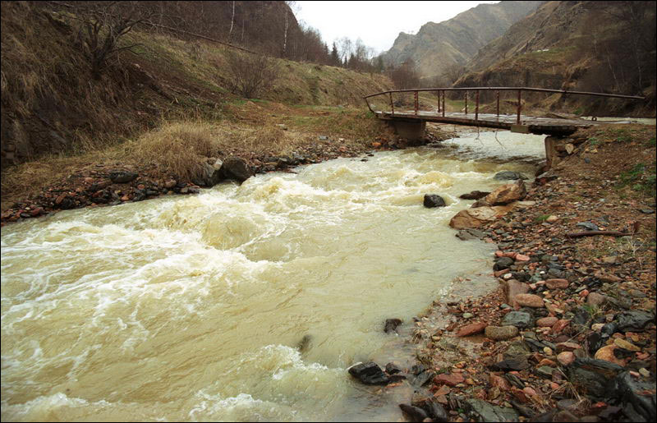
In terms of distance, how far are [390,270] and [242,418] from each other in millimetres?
3474

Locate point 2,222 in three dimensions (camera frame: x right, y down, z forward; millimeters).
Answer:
(-1735, 61, 1911)

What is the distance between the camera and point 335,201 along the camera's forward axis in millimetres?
9016

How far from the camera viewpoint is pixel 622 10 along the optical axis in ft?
7.68

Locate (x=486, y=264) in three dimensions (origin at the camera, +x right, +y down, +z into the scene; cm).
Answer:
(225, 76, 510)

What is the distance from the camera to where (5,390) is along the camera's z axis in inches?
59.9

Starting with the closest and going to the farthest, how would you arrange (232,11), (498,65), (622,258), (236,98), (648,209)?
(232,11) < (622,258) < (648,209) < (236,98) < (498,65)

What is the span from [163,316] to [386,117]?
1535cm

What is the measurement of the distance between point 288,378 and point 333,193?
6.84m

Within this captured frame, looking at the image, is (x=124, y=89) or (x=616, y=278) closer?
(x=616, y=278)

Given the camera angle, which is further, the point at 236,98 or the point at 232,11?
the point at 236,98

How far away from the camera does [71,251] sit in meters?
5.60

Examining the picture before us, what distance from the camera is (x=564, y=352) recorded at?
2879 millimetres

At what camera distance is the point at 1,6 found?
5.19 ft

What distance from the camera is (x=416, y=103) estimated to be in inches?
596

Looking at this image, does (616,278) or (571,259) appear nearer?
(616,278)

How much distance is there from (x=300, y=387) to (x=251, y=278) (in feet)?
7.91

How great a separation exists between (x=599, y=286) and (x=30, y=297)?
19.9ft

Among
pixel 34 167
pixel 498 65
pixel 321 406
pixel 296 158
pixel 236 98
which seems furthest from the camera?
pixel 498 65

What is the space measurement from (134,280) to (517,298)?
4.76 metres

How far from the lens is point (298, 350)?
3471 millimetres

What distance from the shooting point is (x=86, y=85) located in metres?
11.4

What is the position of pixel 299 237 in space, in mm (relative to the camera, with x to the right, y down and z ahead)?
(-543, 489, 6676)
